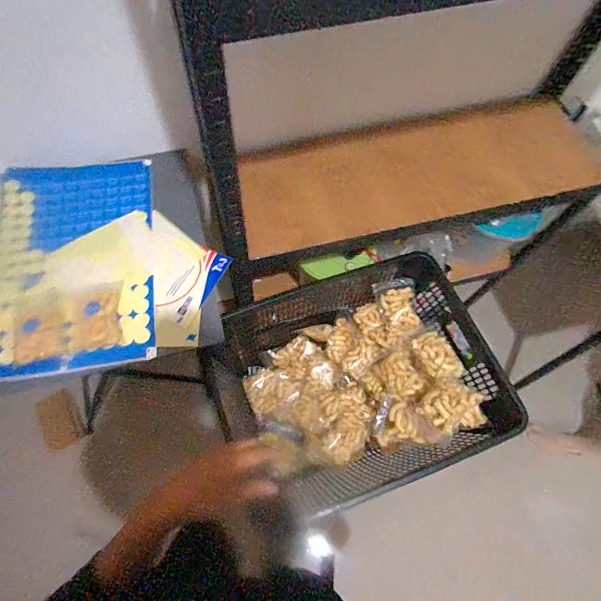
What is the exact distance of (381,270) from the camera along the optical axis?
34.68 inches

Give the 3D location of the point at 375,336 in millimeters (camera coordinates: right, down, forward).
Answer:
(186, 93, 906)

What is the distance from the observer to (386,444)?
32.41 inches

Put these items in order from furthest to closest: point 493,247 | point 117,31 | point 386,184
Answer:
point 493,247
point 386,184
point 117,31

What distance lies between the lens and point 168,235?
0.727 m

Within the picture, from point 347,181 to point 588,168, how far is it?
0.581m

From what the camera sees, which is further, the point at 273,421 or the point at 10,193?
the point at 273,421

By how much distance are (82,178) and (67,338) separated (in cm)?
40.3

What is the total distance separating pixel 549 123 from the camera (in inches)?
38.90

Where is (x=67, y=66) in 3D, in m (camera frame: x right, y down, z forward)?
(-0.453, -0.451, 0.694)

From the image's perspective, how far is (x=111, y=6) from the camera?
0.641 metres

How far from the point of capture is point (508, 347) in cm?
161.5

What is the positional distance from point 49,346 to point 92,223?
284 mm

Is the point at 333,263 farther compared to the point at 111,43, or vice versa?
the point at 333,263

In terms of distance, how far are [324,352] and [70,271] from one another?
0.600 meters

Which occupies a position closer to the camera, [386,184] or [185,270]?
[185,270]

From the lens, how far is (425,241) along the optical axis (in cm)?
104.1

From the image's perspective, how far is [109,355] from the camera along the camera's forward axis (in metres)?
0.598

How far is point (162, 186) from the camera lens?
0.791 meters

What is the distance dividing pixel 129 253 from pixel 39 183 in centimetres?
28.1

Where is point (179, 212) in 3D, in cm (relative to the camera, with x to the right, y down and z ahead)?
(-27.4, -19.5, 80.1)

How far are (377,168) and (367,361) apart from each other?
473 mm

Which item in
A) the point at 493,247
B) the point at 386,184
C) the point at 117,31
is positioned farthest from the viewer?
the point at 493,247
